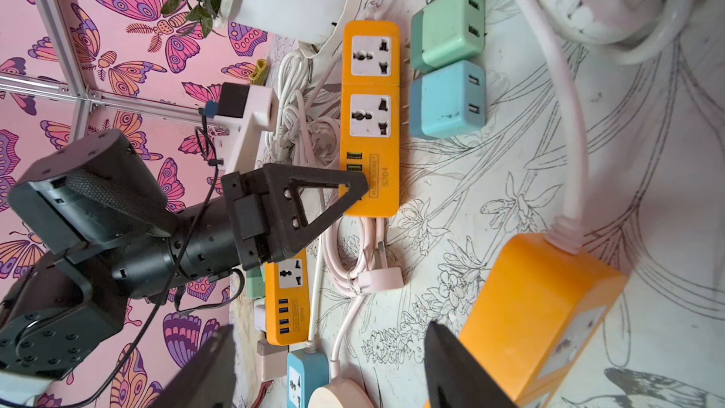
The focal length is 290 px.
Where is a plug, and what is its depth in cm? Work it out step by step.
Pixel: (448, 105)
Edge pixels: (409, 101), (485, 98)
Span in the image = sqrt((485 - 409)^2 + (101 - 98)^2) = 76 px
Real span ≈ 5.0 cm
Depth = focal length * real span / span in the image = 290 * 5.0 / 76 = 19.1 cm
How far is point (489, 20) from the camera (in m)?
0.201
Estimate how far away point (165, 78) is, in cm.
79.8
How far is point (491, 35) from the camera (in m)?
0.199
